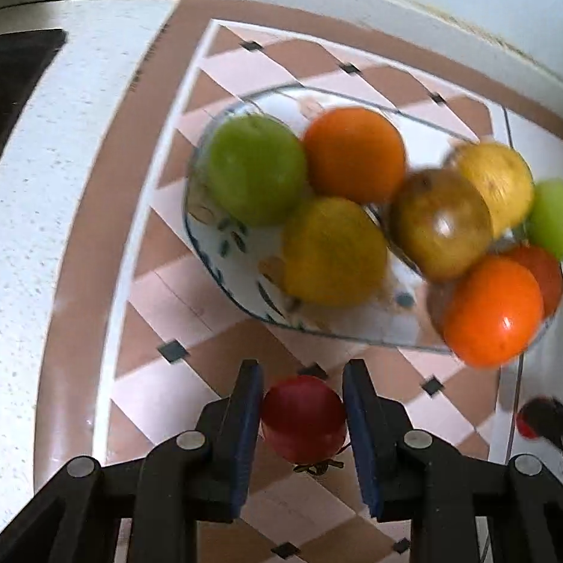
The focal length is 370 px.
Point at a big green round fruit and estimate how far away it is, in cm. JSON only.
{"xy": [255, 156], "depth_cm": 17.3}
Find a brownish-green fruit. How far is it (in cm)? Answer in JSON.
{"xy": [439, 219], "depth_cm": 18.1}
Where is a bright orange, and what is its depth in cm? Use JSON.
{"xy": [492, 316], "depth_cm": 16.6}
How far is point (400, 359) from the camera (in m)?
0.229
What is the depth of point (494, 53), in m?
0.277
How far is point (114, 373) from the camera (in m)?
0.192
